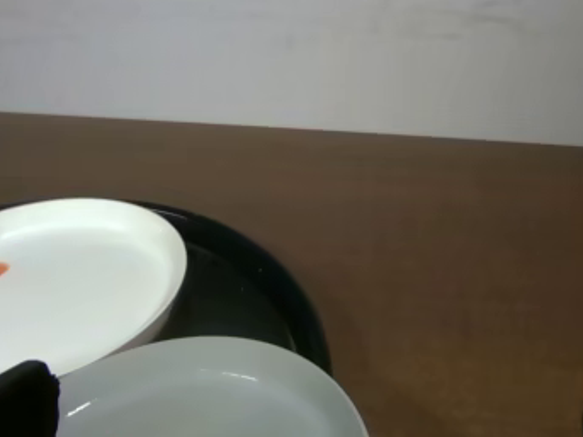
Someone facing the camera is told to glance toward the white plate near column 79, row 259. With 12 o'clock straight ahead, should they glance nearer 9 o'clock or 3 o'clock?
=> 3 o'clock
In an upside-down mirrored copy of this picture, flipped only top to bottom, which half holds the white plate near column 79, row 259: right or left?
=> left
